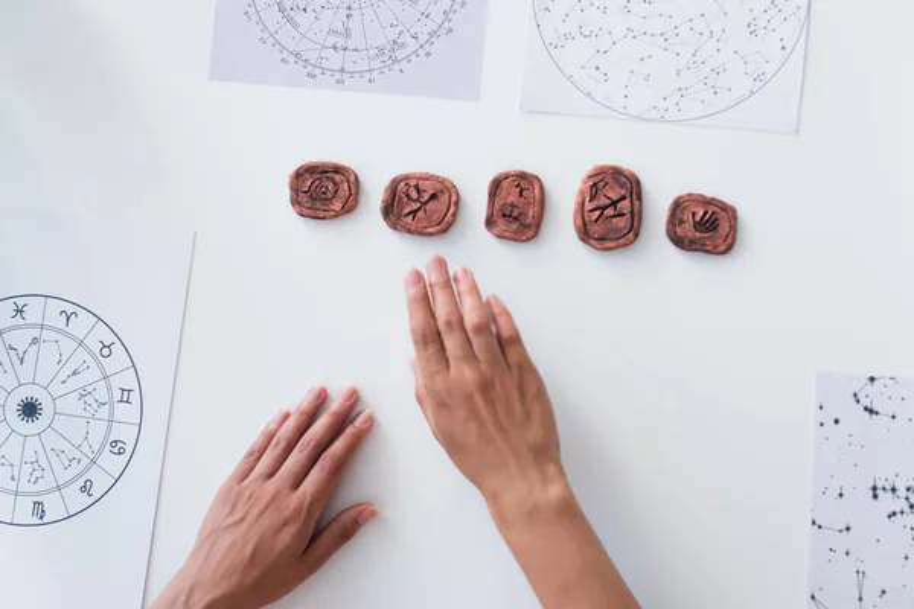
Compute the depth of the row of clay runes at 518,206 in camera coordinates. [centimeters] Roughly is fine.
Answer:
84cm
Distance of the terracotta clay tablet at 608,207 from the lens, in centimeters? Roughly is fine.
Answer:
84cm
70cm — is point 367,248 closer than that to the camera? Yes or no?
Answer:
no
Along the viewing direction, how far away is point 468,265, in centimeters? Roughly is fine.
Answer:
85cm
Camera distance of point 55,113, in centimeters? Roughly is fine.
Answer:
88cm
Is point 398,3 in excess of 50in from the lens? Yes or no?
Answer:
no
